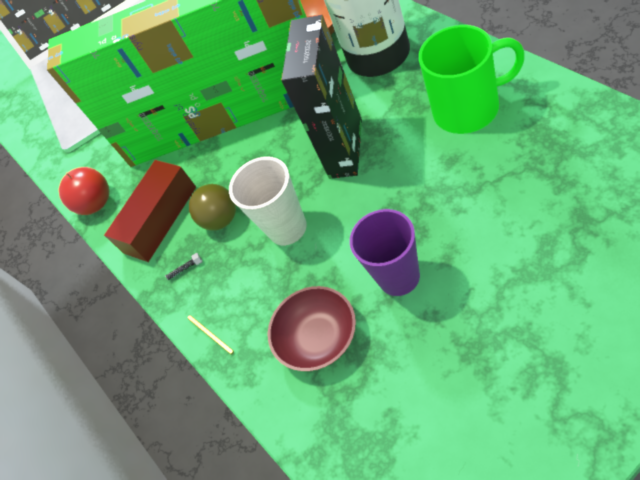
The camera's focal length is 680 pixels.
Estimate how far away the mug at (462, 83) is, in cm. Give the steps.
True size ≈ 11.9 cm
Endpoints: (447, 131), (480, 29)
Size in the image = √((480 - 447)² + (131 - 29)²) = 107 px
Distance from the camera = focal length × true size / size in the image = 680 × 11.9 / 107 = 75.6 cm
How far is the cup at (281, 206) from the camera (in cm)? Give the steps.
True size ≈ 10.3 cm
Endpoints: (242, 166), (304, 229)
Size in the image = √((304 - 242)² + (229 - 166)²) = 88 px
Distance from the camera = focal length × true size / size in the image = 680 × 10.3 / 88 = 79.6 cm
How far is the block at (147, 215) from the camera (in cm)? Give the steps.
True size ≈ 12.9 cm
Endpoints: (123, 253), (180, 166)
Size in the image = √((180 - 123)² + (253 - 166)²) = 104 px
Distance from the camera = focal length × true size / size in the image = 680 × 12.9 / 104 = 84.3 cm
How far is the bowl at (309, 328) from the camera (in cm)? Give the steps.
True size ≈ 9.2 cm
Endpoints: (268, 328), (354, 328)
Size in the image = 354 - 268 = 86 px
Distance from the camera = focal length × true size / size in the image = 680 × 9.2 / 86 = 72.7 cm
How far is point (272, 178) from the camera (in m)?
0.774
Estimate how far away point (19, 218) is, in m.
2.034
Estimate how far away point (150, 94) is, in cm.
85.2
